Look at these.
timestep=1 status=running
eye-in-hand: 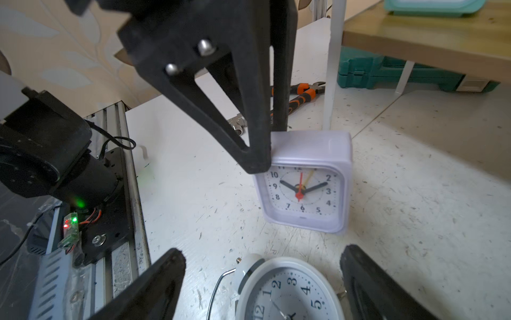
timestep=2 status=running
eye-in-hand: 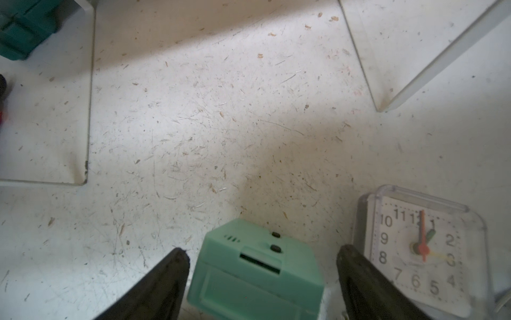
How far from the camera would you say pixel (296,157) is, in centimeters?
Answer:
15.5 centimeters.
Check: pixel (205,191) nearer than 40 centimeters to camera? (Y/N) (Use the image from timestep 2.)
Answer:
Y.
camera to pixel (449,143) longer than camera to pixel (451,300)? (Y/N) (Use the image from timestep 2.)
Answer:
Y.
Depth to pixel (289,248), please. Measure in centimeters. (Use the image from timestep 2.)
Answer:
11.3 centimeters.
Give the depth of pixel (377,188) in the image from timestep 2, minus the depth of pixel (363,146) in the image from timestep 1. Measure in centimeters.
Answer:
-13.1 centimeters.
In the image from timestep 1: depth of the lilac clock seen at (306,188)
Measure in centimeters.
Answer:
11.7 centimeters.
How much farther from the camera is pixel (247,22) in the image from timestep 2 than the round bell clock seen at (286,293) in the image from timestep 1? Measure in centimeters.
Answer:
4.9 centimeters.
